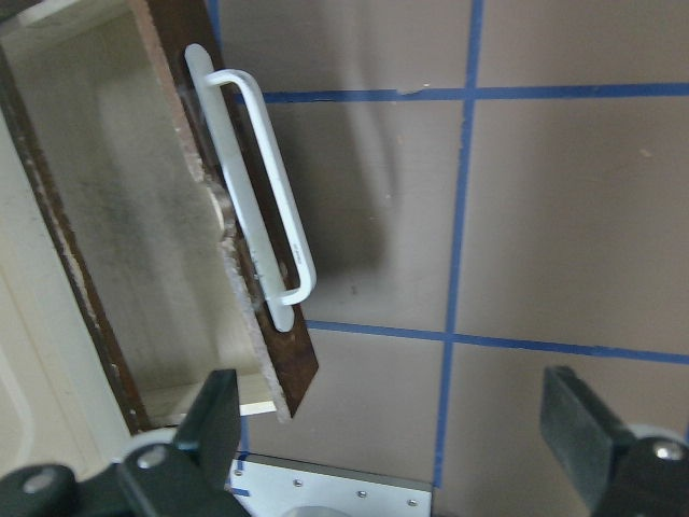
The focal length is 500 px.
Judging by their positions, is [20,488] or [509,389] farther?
[509,389]

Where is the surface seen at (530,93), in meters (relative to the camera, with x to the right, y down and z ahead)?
(0.148, -0.137, 0.421)

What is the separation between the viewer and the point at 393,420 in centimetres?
56.4

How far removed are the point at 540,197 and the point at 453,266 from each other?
0.10 meters

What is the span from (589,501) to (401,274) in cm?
39.5

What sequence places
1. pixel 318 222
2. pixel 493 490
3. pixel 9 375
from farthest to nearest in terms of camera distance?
pixel 493 490
pixel 318 222
pixel 9 375

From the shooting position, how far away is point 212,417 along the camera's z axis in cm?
11.5

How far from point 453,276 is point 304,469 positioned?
1.014 feet

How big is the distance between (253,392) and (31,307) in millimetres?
166

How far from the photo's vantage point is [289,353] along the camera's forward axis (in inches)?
14.71

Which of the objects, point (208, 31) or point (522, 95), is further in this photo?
point (522, 95)

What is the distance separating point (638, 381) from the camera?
0.48 metres

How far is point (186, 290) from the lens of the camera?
0.42 metres

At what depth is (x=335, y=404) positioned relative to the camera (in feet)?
1.89

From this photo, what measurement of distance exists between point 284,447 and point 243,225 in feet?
1.23

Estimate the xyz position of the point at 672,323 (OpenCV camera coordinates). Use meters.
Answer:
(0.289, 0.061, 0.456)

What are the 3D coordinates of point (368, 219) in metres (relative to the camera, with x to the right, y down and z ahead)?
(0.015, -0.037, 0.493)

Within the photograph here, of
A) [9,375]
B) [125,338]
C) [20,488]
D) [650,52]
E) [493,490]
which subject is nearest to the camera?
[20,488]

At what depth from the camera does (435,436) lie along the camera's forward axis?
0.56m

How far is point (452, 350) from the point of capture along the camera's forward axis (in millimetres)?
518

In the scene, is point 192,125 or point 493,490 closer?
point 192,125

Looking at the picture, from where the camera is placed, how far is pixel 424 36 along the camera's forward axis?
0.43 meters

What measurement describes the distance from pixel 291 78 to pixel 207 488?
432 mm
